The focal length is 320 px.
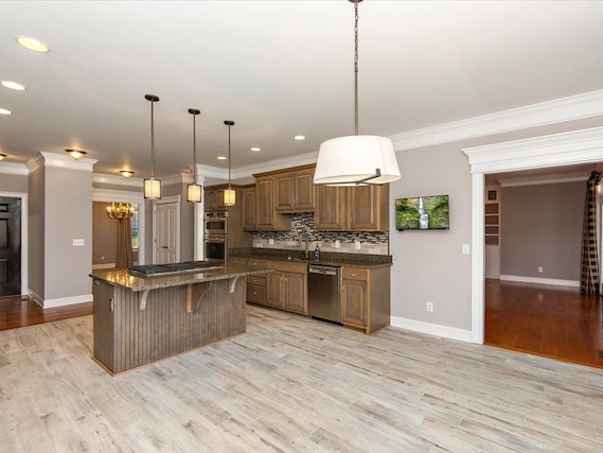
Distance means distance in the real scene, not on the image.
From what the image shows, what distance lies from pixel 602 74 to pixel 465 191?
1.56 metres

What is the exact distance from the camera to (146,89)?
9.79 ft

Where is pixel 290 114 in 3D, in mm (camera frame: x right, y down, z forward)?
(-111, -1233, 3570)

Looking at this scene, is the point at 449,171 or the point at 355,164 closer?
the point at 355,164

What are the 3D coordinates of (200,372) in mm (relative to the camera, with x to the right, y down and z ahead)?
(-942, 1376, 3097)

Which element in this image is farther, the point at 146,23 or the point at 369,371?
the point at 369,371

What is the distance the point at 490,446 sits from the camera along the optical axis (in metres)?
2.00

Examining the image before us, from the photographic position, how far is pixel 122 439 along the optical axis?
2.14m

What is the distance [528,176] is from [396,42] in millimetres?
7023

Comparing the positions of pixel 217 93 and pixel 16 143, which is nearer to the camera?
pixel 217 93

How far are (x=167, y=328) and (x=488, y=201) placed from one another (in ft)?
25.1

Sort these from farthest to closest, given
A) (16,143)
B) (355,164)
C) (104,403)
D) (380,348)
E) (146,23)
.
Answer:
(16,143), (380,348), (104,403), (146,23), (355,164)

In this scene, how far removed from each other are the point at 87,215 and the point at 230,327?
151 inches

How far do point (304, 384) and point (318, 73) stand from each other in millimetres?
2621

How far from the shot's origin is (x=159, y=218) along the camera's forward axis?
7697 millimetres

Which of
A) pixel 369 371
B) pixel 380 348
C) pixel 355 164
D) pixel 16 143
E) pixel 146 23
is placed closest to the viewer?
pixel 355 164

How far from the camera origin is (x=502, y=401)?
2.49m

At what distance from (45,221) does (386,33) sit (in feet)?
19.8

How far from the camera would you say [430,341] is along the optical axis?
12.5 ft

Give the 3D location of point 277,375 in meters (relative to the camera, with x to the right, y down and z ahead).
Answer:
(-0.22, 1.37, 3.01)

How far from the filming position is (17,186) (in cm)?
643

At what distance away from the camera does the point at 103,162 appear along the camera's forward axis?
619cm

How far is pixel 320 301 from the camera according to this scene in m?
4.60
